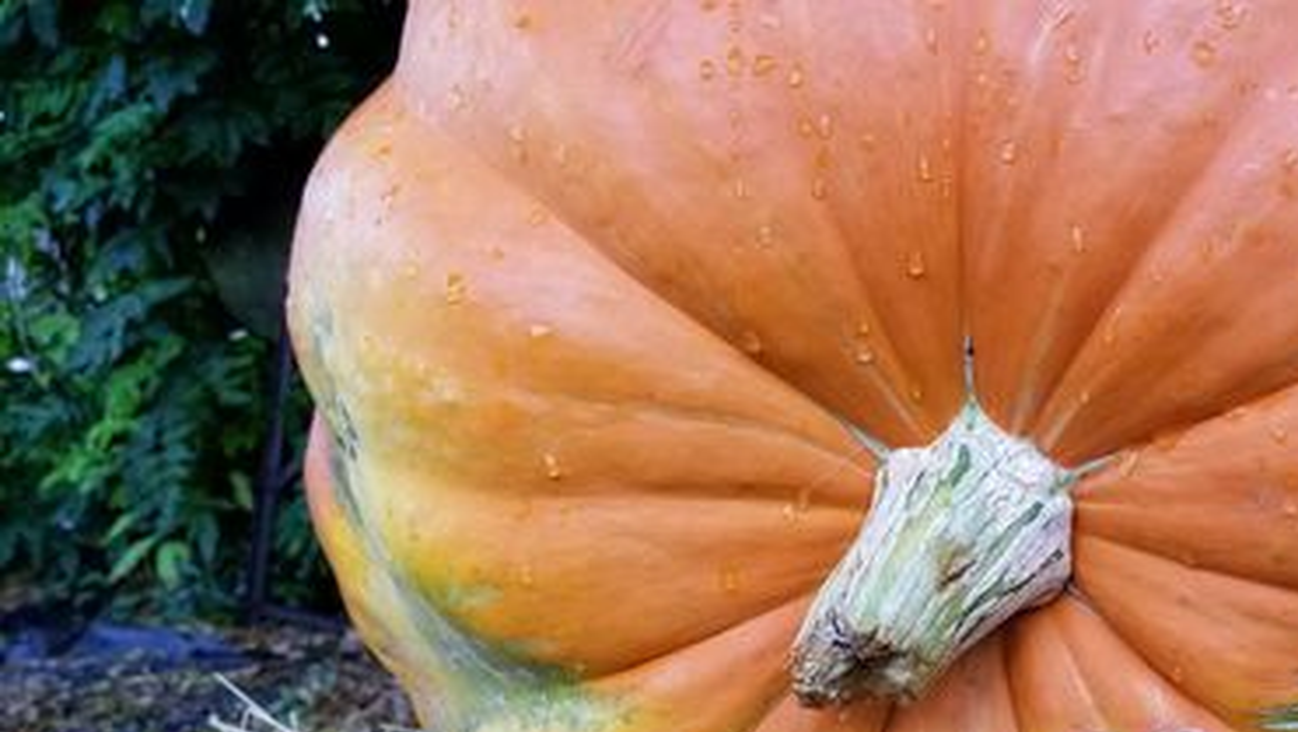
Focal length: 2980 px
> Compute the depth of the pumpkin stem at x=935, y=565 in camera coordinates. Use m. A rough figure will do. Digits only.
1.3
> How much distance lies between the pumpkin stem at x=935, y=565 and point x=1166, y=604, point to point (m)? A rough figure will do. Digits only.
0.1
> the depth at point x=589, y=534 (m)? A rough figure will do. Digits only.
1.4
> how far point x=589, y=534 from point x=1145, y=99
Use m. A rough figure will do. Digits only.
0.3
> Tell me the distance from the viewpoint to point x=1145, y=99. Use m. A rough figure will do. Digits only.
1.3
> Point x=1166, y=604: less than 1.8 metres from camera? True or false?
true
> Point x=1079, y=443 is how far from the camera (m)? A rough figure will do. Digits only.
1.3
